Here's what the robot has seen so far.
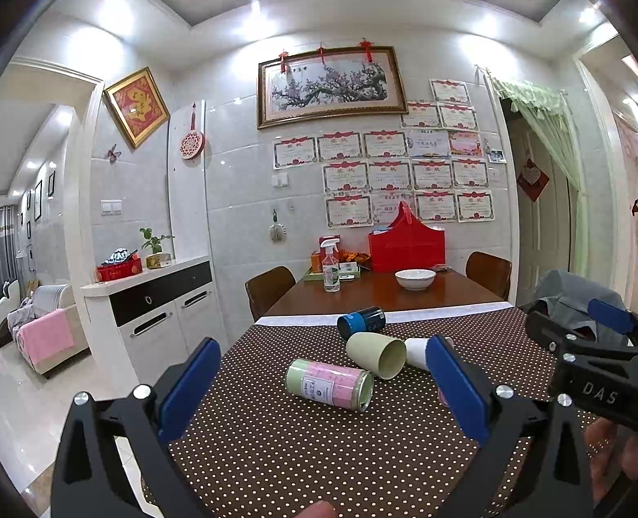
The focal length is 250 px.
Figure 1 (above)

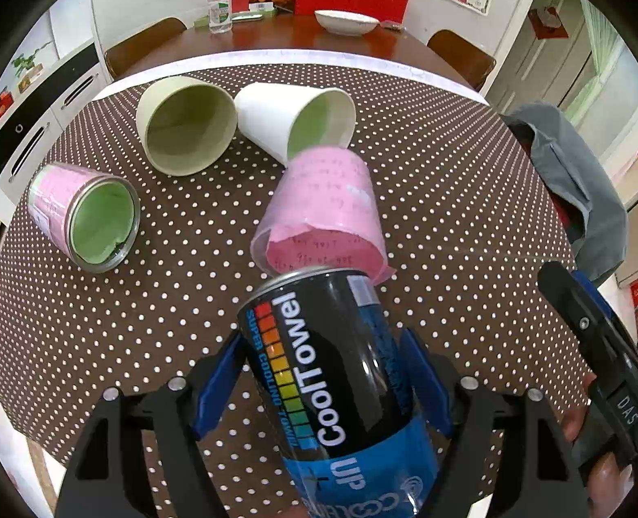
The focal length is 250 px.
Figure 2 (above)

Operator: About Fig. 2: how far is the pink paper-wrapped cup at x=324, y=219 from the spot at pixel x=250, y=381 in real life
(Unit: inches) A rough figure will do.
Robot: ~4 inches.
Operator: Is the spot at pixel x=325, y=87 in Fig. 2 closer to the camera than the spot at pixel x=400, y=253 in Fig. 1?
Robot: Yes.
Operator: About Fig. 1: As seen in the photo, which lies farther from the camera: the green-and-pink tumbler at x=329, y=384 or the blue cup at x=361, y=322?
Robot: The blue cup.
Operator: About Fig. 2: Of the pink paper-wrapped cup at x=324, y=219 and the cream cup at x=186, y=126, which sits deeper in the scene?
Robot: The cream cup.
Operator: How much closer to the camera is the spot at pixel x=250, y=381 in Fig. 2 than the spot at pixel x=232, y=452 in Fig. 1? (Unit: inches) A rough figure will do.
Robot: 5 inches.
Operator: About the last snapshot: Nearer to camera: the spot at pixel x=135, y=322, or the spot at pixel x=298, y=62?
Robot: The spot at pixel x=135, y=322.
